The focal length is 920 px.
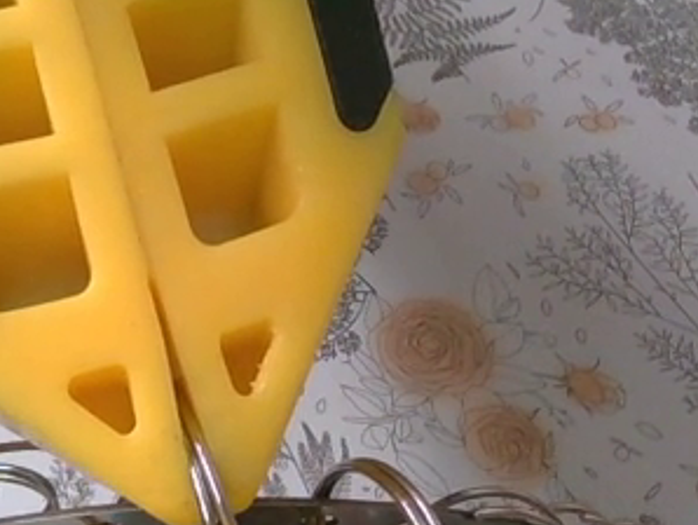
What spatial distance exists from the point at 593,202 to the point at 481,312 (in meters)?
0.077

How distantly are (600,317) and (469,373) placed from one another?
0.057 meters

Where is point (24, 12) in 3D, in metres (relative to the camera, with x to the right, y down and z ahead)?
(-0.026, -0.020, 0.071)

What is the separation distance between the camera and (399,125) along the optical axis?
0.084 meters

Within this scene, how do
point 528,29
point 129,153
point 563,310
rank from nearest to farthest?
point 129,153 < point 563,310 < point 528,29

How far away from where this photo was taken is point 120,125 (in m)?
0.075

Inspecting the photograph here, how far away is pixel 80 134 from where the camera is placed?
0.073 meters

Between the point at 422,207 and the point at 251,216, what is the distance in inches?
11.09

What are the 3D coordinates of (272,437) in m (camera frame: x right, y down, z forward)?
(-0.007, 0.015, 0.081)

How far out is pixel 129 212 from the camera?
7.4 cm

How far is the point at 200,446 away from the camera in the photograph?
7.7cm

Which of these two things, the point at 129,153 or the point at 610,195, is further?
the point at 610,195

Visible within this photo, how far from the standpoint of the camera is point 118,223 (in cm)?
7.4

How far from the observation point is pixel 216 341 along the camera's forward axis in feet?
0.256

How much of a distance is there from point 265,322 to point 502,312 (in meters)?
0.271

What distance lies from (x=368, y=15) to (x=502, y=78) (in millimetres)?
353

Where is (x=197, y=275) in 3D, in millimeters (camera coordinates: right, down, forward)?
(-13, 1, 77)

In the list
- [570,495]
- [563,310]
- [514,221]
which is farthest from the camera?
[514,221]

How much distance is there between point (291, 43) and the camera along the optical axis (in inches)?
3.14

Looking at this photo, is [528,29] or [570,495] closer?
[570,495]

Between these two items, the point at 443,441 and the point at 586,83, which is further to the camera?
the point at 586,83

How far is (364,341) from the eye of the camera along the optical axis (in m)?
0.329

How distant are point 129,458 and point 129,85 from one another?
0.103 ft
